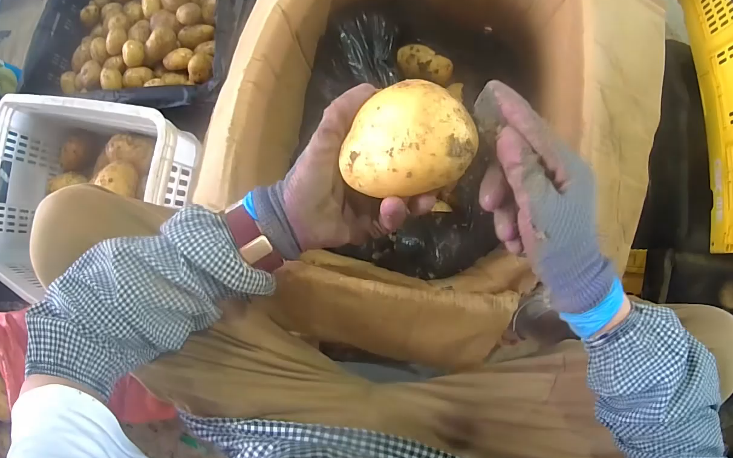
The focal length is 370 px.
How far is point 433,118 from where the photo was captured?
8.75 inches

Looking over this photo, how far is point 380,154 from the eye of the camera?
0.239m

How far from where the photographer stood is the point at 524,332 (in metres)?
0.587

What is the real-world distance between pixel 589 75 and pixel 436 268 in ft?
1.031

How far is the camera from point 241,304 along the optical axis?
0.397 meters

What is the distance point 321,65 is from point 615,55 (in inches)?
16.73

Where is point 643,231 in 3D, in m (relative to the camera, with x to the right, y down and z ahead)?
(0.510, 0.027, 0.552)

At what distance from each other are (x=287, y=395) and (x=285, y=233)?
7.89 inches

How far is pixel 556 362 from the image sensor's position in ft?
1.062

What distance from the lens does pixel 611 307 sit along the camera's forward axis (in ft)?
0.712

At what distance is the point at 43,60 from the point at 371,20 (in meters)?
0.784

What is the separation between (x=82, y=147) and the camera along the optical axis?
63.5 cm

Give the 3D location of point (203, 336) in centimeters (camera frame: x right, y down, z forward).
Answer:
(-16.0, 11.1, 33.7)

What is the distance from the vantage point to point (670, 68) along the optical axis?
478 mm

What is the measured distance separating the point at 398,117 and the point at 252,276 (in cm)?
15.3

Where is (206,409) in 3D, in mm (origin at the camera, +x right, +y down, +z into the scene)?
(-177, 208, 357)

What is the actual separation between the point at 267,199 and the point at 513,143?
0.180 metres

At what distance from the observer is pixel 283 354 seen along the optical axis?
0.390m
